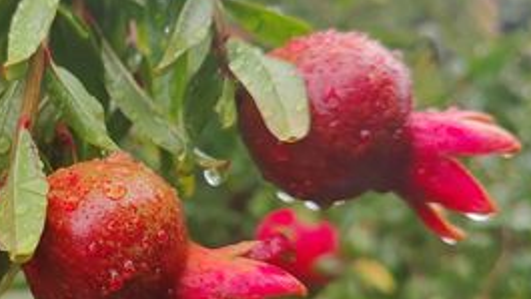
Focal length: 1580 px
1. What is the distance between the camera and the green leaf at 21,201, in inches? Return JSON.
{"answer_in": 14.2}
